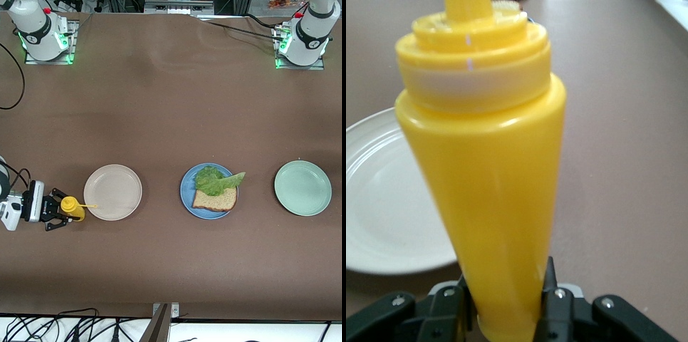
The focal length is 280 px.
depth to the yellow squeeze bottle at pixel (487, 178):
0.065 metres
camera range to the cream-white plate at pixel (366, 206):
0.224 metres
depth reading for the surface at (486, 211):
0.071 metres
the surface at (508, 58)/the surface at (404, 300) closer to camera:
The surface at (508, 58)
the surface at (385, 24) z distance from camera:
0.556 metres
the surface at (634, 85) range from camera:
0.385 metres
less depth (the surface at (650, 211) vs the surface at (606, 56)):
The surface at (650, 211)
